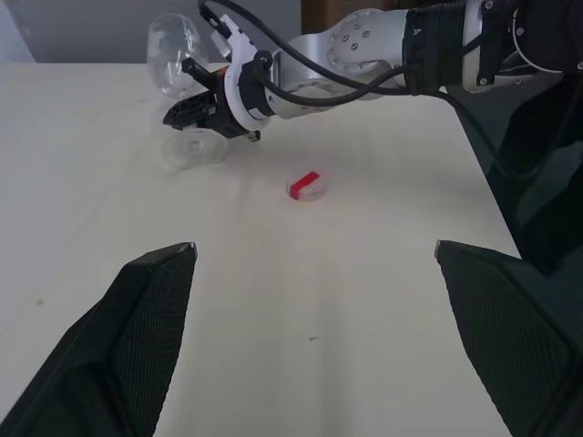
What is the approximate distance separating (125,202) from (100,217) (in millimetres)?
26

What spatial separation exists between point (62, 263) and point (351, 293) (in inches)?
9.46

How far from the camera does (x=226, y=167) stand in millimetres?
385

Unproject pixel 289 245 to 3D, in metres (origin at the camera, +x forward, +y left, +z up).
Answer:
(0.311, 0.003, -0.023)

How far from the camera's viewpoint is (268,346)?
24.4 cm

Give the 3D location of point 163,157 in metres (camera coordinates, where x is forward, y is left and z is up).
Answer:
(0.401, 0.144, 0.070)

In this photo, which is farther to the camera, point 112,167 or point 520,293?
point 112,167

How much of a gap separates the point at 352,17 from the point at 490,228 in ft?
0.715

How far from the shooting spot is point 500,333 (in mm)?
73

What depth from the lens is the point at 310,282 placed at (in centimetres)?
28.3

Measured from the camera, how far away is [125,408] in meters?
0.061

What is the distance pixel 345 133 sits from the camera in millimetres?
429

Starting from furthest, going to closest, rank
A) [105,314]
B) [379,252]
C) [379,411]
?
[379,252]
[379,411]
[105,314]

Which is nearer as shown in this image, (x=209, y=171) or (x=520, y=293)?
(x=520, y=293)

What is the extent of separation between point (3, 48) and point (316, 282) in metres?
0.767

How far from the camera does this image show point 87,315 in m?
0.068

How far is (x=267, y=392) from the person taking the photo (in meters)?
0.223

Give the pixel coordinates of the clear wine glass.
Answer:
[178,64]
